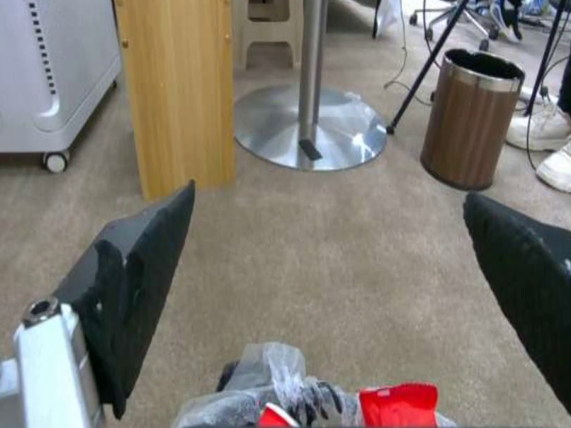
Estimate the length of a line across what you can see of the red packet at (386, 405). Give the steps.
True span ≈ 5.2 cm
Opposite edges: (359, 405), (436, 405)
Span in the image = 436 - 359 = 77 px
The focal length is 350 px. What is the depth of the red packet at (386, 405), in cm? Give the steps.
Distance from the camera = focal length * true span / span in the image = 350 * 5.2 / 77 = 23.6 cm
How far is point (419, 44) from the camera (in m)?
2.000
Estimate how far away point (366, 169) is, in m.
1.021
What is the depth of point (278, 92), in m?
1.316
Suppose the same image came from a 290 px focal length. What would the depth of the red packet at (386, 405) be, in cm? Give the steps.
Distance from the camera = focal length * true span / span in the image = 290 * 5.2 / 77 = 19.6 cm
